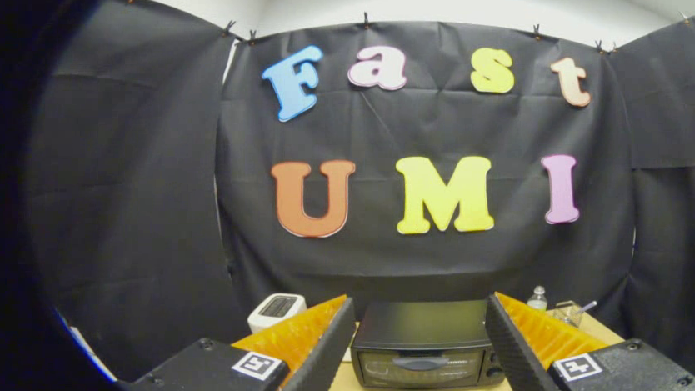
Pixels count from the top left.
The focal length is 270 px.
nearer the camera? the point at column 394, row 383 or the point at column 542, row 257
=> The point at column 394, row 383.
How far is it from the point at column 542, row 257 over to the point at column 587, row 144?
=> ~22.8 inches.
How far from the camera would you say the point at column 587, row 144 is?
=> ~29.4 inches.
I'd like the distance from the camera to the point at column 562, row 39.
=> ~30.7 inches.
